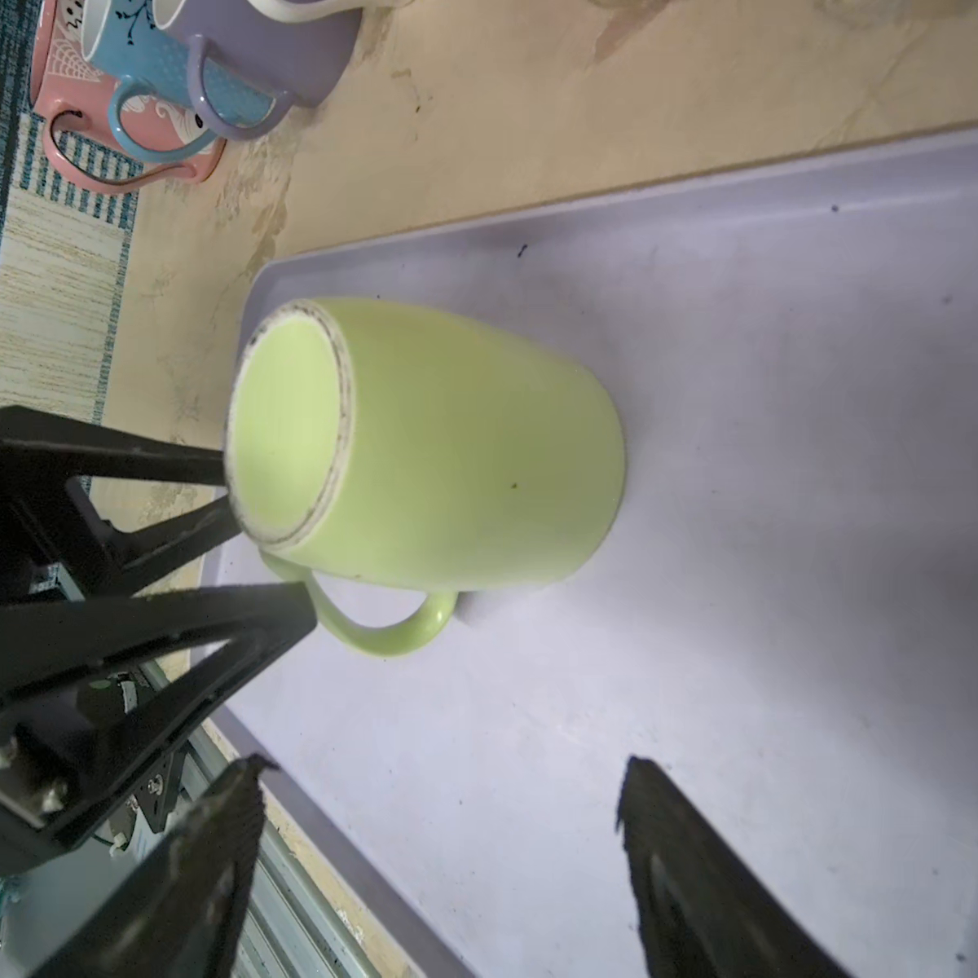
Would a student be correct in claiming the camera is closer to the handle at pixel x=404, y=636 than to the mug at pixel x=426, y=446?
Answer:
no
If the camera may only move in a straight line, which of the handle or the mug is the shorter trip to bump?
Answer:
the mug
